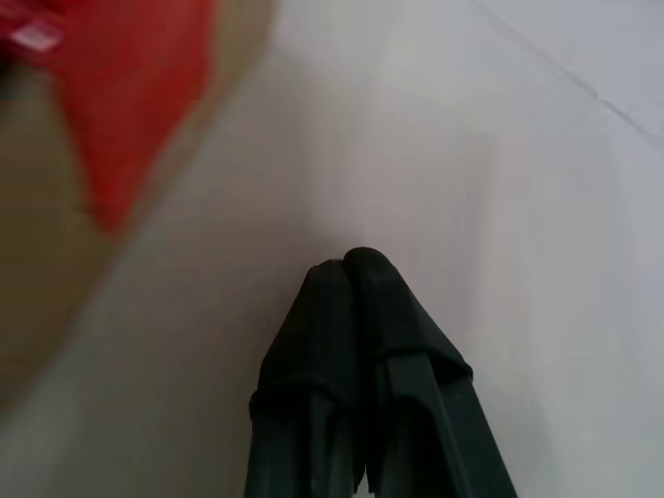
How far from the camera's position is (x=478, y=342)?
108 millimetres

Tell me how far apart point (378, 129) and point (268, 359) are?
4.06 inches

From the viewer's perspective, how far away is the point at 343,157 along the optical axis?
13.1cm

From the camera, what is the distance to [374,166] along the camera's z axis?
133 mm

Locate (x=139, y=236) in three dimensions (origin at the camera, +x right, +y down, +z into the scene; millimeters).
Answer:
(-41, -3, 91)

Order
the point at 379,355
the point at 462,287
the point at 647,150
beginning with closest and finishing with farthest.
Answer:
1. the point at 379,355
2. the point at 462,287
3. the point at 647,150

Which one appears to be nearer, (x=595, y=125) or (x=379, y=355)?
(x=379, y=355)

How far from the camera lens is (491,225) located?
0.435 feet

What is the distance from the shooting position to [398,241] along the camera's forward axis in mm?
120

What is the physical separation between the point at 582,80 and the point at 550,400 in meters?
0.175

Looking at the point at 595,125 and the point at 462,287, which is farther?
the point at 595,125

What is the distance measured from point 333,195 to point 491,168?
65 mm

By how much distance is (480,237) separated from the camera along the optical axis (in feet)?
0.423

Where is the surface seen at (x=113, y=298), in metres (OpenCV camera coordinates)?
(-0.044, 0.011, 0.086)

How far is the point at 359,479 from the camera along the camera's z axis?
6.0 cm

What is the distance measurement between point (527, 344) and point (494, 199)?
5.2cm

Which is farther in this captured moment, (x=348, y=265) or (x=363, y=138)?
(x=363, y=138)

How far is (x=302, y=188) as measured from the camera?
0.390 feet

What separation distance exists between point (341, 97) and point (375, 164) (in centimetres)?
3.2

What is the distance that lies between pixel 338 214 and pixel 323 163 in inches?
0.74

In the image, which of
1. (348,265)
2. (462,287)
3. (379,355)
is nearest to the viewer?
(379,355)

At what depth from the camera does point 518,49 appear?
0.206 m

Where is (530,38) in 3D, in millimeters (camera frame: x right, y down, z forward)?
(110, -111, 215)
